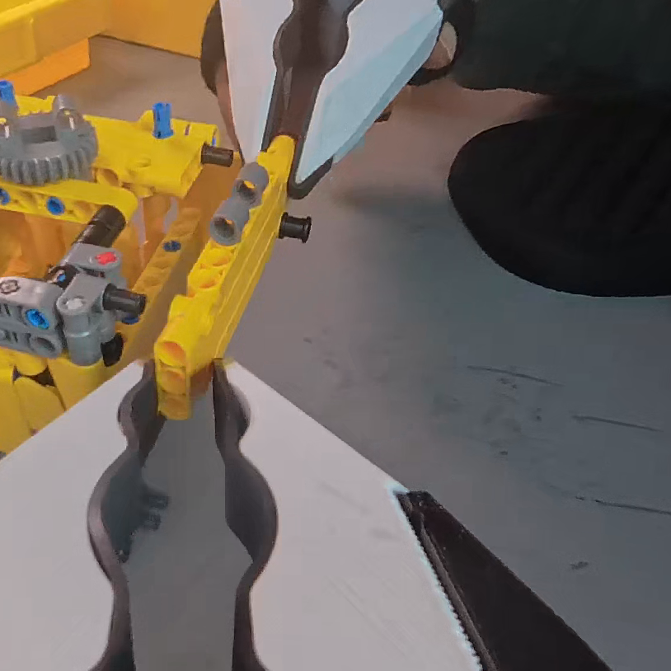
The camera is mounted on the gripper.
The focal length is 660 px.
### Looking at this photo, what's the depth of the point at column 528, row 465? No need to be exact. Reply in plain English.
It's about 24 centimetres away.

### Looking at this photo, what's the depth of the long yellow holed beam at column 219, row 279? No need to be exact. Reply in plain English.
It's about 14 centimetres away.

### Looking at this photo, what's the depth of the point at column 129, row 95? No need to be exact. Reply in plain English.
It's about 42 centimetres away.

### Looking at this photo, what's the depth of the point at column 28, row 663? No need to be exact. Reply in plain English.
It's about 6 centimetres away.

### Looking at this photo, what's the depth of the point at column 4, row 130? No need to be exact. Reply in plain English.
It's about 16 centimetres away.

